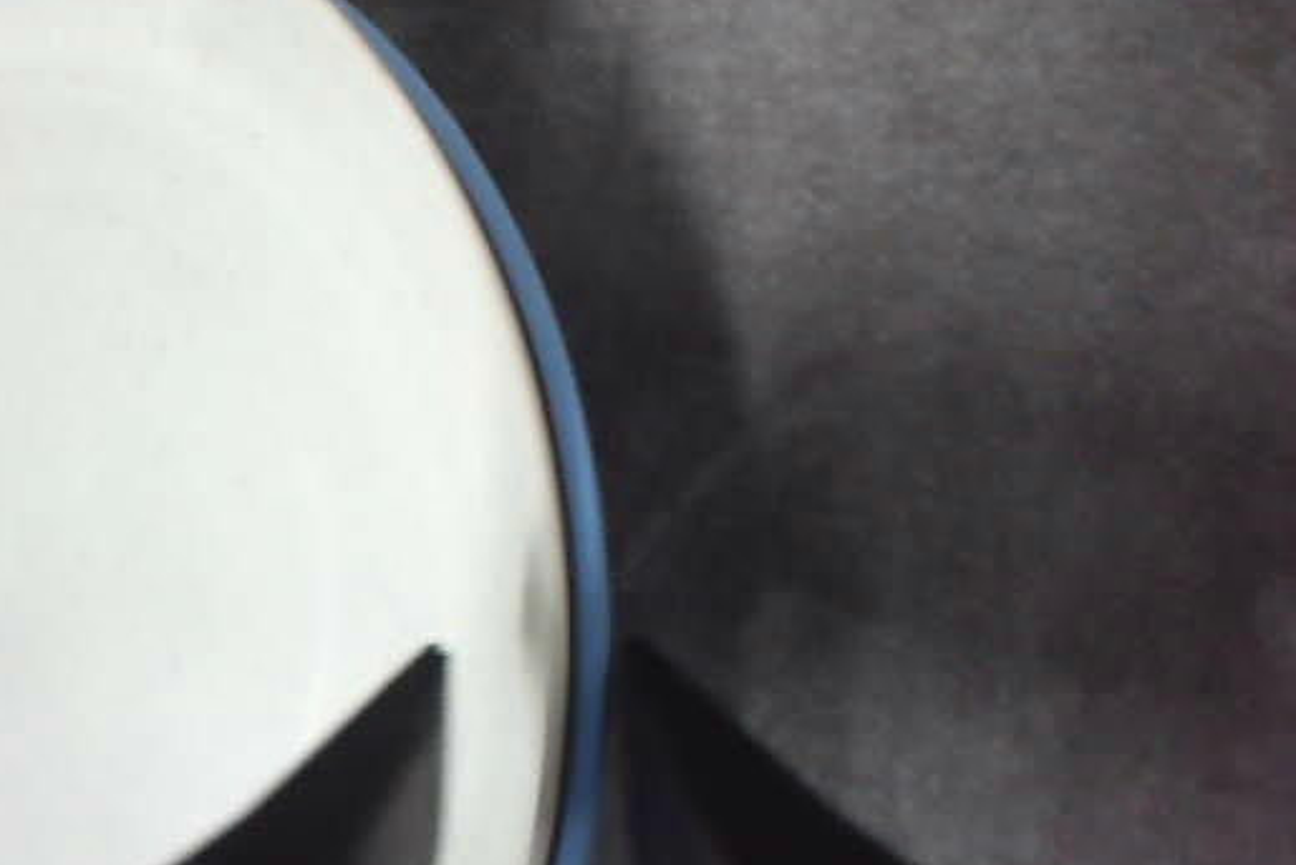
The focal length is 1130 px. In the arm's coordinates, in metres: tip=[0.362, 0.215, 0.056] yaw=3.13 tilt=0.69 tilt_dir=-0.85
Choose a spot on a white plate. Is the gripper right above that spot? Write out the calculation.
White plate: pixel (81, 440)
Spot straight below the gripper: (538, 680)
Offset right in the picture: about -0.080 m
Offset up in the picture: about 0.029 m
Picture right, in the arm's axes = (cos(yaw), sin(yaw)) = (cos(3.13), sin(3.13)) = (-1.000, 0.012)
Picture up, in the arm's axes = (-sin(yaw), cos(yaw)) = (-0.012, -1.000)
Move = offset right * picture right + offset up * picture up = -0.080 * (-1.000, 0.012) + 0.029 * (-0.012, -1.000) = (0.080, -0.030) m
Goal = tip + move = (0.362, 0.215) + (0.080, -0.030) = (0.442, 0.185) m
Distance to move = sqrt(0.080^2 + (-0.030)^2) = 0.085 m
Lined up (within 0.02 m)? 0.085 >= 0.02, so no
